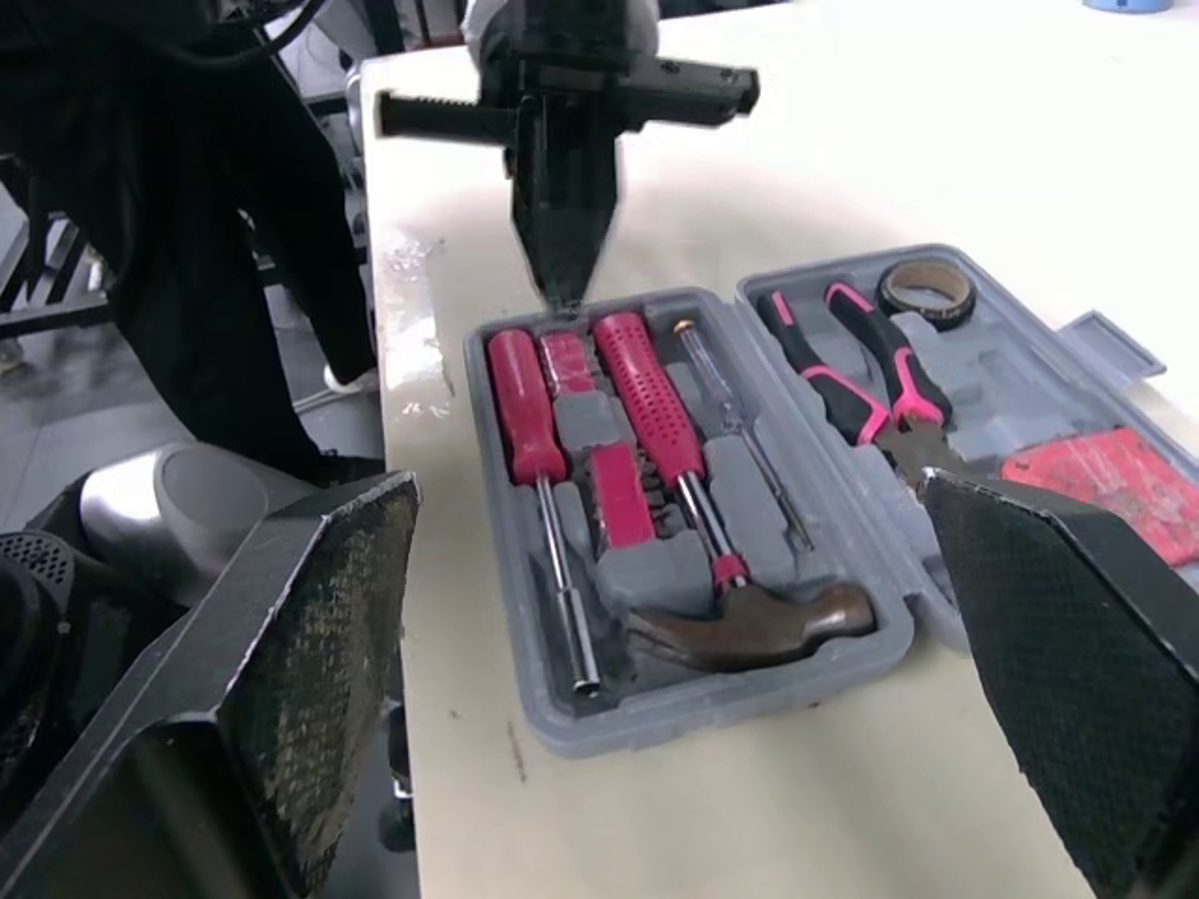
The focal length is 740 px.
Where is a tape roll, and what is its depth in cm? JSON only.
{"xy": [933, 276], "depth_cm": 34.2}
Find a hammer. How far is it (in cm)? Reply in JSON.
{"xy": [759, 632], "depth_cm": 21.7}
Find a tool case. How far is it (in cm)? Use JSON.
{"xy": [1025, 384], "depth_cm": 30.1}
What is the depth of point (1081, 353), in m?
0.307
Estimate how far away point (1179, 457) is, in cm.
25.8
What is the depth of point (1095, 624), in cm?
6.7
